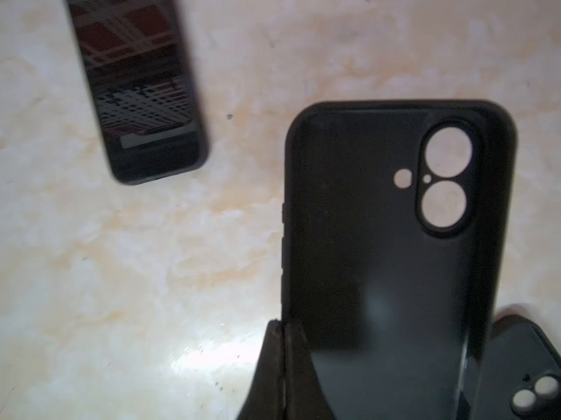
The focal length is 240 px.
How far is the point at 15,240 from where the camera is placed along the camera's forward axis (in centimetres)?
19.3

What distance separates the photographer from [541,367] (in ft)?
0.54

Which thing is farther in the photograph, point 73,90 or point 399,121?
point 73,90

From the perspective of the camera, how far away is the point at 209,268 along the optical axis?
7.18 inches

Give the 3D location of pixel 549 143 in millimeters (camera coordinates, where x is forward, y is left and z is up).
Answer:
(153, -181, 42)

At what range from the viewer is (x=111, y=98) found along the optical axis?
0.543 feet

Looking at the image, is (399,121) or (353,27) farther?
(353,27)

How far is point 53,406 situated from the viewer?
20.7 centimetres

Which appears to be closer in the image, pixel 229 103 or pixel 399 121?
pixel 399 121

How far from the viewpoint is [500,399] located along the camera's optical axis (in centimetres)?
17.1

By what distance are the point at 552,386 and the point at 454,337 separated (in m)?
0.15

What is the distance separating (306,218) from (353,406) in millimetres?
88

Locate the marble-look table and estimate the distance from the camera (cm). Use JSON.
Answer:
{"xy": [52, 272], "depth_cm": 19.4}

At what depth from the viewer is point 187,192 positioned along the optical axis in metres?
0.18

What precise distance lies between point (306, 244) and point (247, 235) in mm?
85

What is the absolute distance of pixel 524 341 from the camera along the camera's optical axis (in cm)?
16.4

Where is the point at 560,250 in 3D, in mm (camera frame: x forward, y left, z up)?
(160, -194, -27)

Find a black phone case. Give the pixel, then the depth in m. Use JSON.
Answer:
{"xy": [379, 236], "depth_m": 0.100}

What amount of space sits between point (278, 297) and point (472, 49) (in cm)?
20.9
